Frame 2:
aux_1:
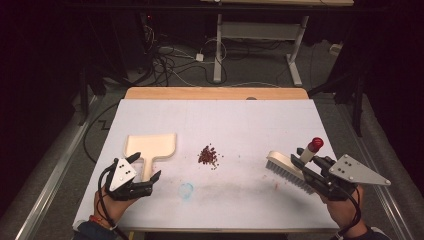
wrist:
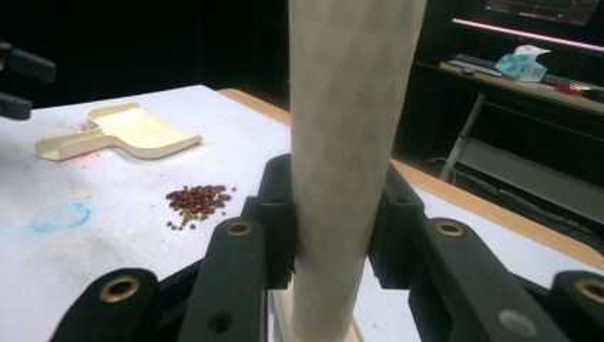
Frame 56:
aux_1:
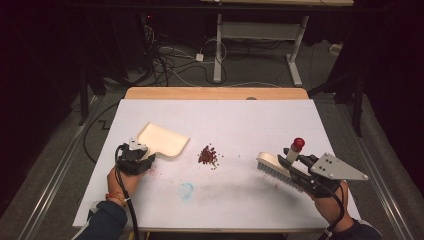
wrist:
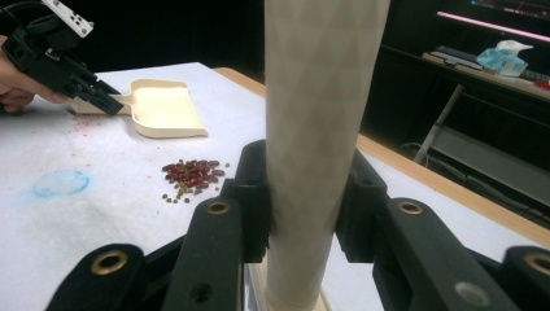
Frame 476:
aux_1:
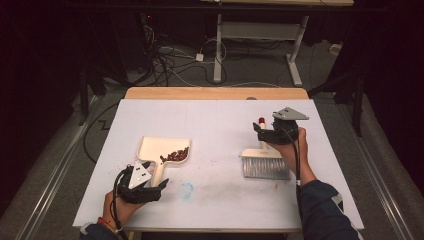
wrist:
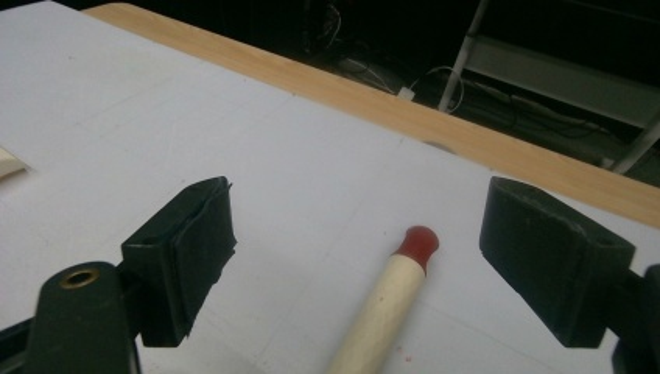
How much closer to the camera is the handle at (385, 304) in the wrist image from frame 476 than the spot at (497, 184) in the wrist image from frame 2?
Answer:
157.9 centimetres
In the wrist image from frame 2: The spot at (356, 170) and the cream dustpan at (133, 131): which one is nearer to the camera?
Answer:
the spot at (356, 170)
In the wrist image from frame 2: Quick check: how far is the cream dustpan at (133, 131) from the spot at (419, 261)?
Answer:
52.2 centimetres
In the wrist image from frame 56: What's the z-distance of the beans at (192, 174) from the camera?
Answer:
35.3 centimetres
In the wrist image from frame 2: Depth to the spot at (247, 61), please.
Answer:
165.9 centimetres
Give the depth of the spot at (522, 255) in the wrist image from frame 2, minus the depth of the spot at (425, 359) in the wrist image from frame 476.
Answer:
20.3 centimetres
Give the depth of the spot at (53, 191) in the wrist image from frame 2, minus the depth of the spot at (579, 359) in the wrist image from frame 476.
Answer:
16.4 centimetres
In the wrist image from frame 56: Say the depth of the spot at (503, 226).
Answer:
41.8 centimetres
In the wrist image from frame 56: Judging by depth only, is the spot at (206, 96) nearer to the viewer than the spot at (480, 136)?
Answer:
yes
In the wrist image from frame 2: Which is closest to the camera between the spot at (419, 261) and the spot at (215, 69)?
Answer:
the spot at (419, 261)
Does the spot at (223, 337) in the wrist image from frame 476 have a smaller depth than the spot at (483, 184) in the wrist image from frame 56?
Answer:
yes
